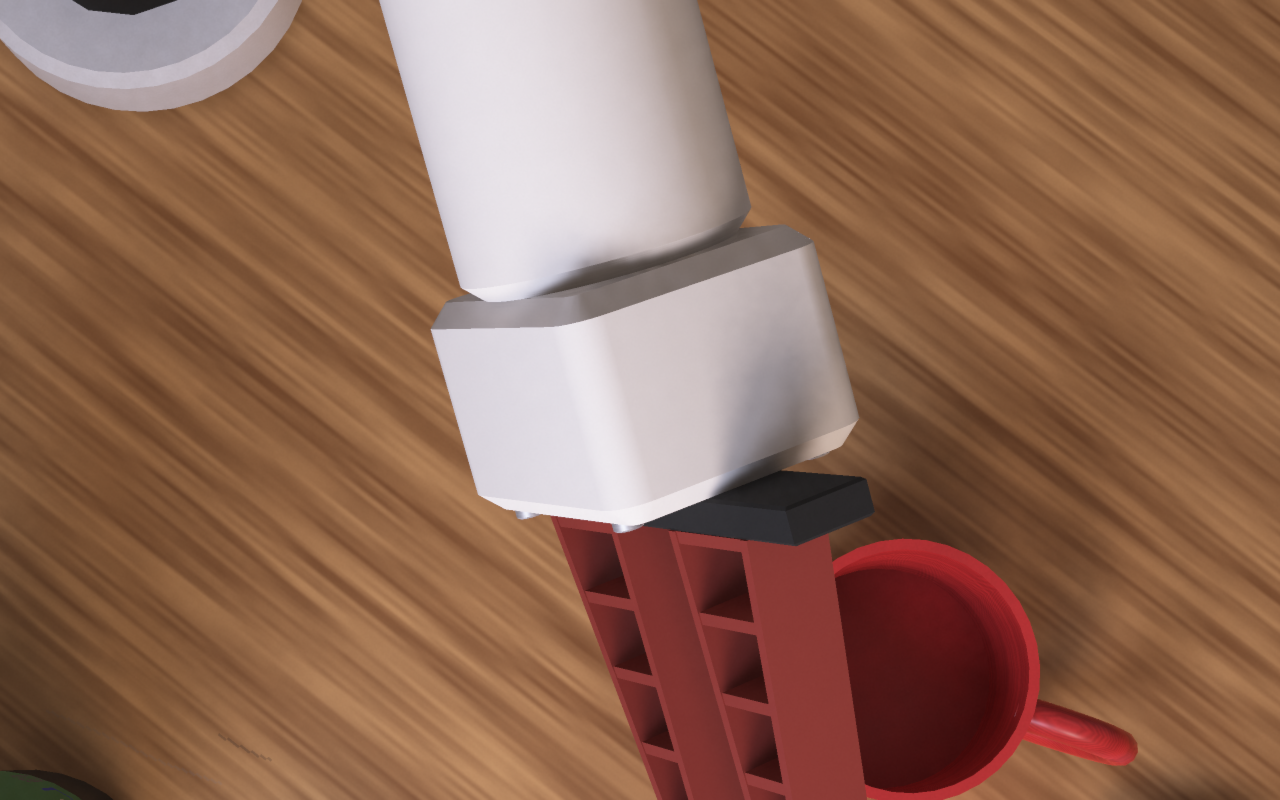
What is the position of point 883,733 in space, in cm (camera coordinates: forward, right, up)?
(74.8, 7.5, -10.2)

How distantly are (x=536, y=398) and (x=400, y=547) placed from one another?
39.8cm

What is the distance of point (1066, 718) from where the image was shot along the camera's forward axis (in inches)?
26.88

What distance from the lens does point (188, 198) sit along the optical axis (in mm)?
775

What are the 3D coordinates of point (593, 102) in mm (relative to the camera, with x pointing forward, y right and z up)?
(358, -7, 44)

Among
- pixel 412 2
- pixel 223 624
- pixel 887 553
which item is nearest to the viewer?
pixel 412 2

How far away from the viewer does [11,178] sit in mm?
776

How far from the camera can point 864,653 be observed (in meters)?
0.752

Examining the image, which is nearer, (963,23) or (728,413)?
(728,413)

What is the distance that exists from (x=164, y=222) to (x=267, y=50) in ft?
0.209

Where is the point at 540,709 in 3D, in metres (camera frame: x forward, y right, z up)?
(0.753, -0.031, -0.096)

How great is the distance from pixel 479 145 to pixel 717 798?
0.391ft

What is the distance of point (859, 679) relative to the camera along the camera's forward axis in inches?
29.55

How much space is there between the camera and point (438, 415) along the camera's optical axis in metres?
0.766

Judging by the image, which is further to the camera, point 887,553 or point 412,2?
point 887,553

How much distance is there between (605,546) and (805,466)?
0.350m

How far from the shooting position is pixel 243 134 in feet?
2.553

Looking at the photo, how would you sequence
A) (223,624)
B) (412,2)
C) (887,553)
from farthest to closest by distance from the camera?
1. (223,624)
2. (887,553)
3. (412,2)

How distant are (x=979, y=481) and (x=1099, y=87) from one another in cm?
13.3

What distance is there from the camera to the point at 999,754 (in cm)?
67.2

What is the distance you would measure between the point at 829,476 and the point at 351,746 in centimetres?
42.0

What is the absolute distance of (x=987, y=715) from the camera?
740 mm
